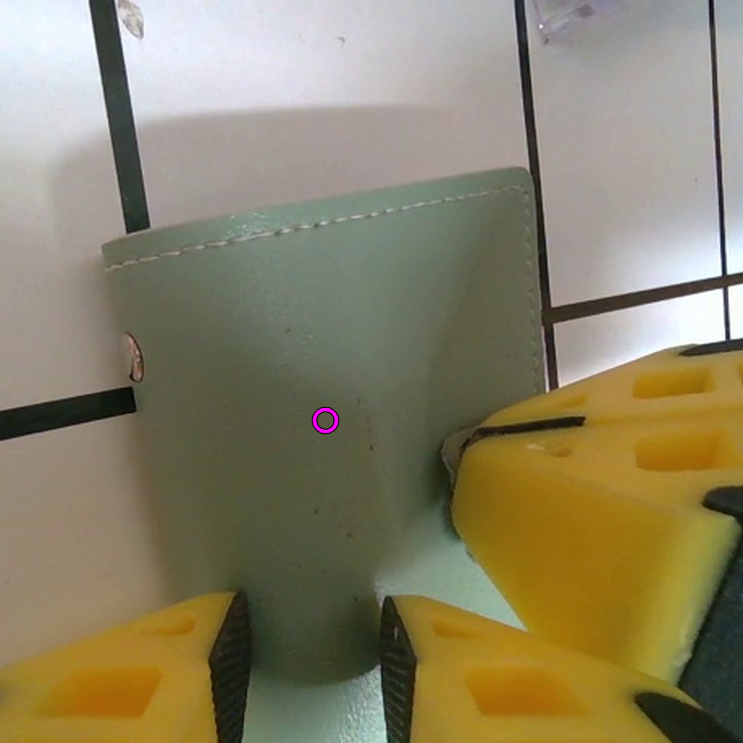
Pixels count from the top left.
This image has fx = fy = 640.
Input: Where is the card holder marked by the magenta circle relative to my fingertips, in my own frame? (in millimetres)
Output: Approximately 1 mm right, 30 mm up and 8 mm forward.
